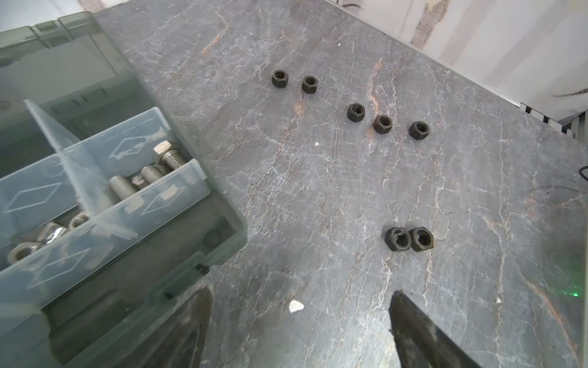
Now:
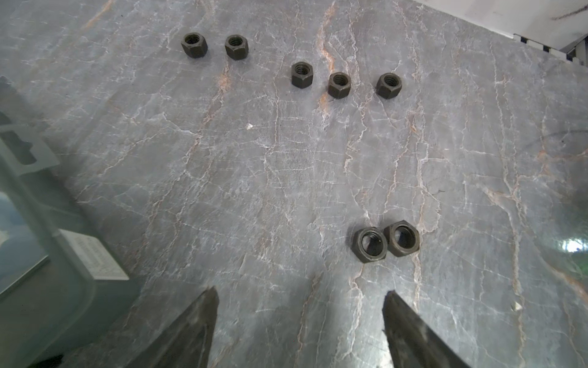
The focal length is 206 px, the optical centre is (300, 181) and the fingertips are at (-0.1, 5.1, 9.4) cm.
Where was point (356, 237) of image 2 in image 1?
[390, 232]
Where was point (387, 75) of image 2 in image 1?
[419, 123]
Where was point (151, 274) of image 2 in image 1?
[251, 232]
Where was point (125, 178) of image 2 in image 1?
[233, 166]
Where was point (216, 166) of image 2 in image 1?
[293, 168]
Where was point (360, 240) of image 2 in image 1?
[392, 234]
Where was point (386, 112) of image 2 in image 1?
[416, 149]
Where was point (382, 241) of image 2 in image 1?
[408, 238]
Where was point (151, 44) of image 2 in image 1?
[247, 72]
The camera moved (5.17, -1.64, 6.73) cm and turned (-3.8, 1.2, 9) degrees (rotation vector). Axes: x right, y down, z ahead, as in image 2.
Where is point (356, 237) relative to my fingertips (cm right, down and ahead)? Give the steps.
In image 1: (390, 232)
Lens distortion: small
Without the rotation = (390, 232) rotated by (3.8, -1.2, -9) degrees = (390, 203)
Shift in x = 390 - 356 = 34 px
Pixels from centre = 390 - 300 = 90 px
Depth = (focal length * move right - pixels from centre * move ahead) / shift = (206 * 5.17 - 90 * 6.73) / 34 = (1065.02 - 605.7) / 34 = 459.32 / 34 = 13.5 cm
Right of the camera: about 3.7 cm
Down from the camera: about 3.5 cm
Offset = (right, down, depth) - fingertips = (3.7, 3.5, 13.5) - (-0.1, 5.1, 9.4) = (3.8, -1.6, 4.1) cm
Between the fingers? no
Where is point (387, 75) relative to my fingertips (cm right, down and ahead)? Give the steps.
In image 1: (419, 123)
Lens distortion: small, but non-square pixels can throw off triangulation
Depth: about 20.1 cm
Right of the camera: about 8.5 cm
Down from the camera: about -9.7 cm
Offset = (right, down, depth) - fingertips = (8.5, -9.7, 20.1) - (-0.1, 5.1, 9.4) = (8.6, -14.8, 10.7) cm
Between the fingers? no
